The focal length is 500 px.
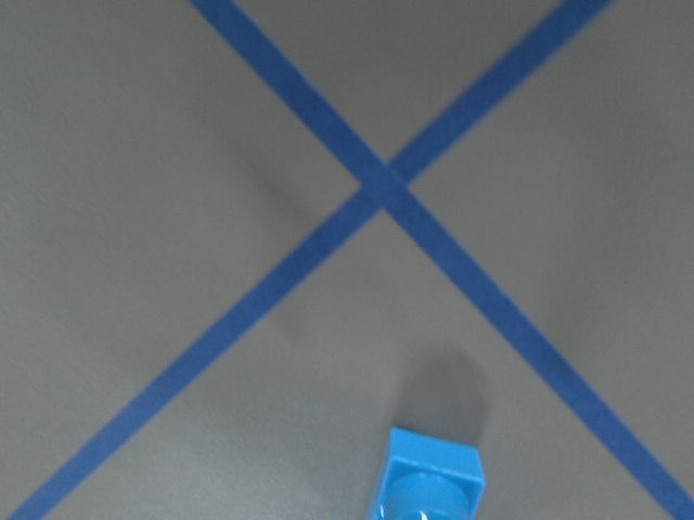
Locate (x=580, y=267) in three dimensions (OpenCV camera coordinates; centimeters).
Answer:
(7.7, 0.1, 16.8)

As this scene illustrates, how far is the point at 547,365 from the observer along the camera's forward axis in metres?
0.176

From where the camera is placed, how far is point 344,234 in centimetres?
17.2

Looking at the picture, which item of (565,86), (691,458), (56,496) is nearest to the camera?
(565,86)

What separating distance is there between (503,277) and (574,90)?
63mm

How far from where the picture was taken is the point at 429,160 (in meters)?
0.164

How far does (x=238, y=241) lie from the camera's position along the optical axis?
17.5 centimetres

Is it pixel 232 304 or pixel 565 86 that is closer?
pixel 565 86

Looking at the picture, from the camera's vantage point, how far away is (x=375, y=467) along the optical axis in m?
0.192

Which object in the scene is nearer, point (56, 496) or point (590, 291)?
point (590, 291)

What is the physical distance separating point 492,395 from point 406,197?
78 millimetres

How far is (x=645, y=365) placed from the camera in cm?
17.3

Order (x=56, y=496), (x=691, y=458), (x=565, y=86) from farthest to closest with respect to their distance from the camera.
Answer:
(x=56, y=496) > (x=691, y=458) > (x=565, y=86)

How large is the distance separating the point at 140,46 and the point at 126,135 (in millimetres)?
29

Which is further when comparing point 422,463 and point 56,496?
point 56,496

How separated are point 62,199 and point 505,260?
15.4 centimetres

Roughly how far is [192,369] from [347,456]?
0.220ft

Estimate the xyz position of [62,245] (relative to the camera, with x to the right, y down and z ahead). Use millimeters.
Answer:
(-101, -6, 179)

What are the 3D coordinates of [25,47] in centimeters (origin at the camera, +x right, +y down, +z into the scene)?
(-10.5, -7.1, 16.4)

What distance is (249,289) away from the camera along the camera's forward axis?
0.179m

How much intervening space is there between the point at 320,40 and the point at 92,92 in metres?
0.077

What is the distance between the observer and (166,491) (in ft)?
0.663

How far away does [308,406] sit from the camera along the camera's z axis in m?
0.188
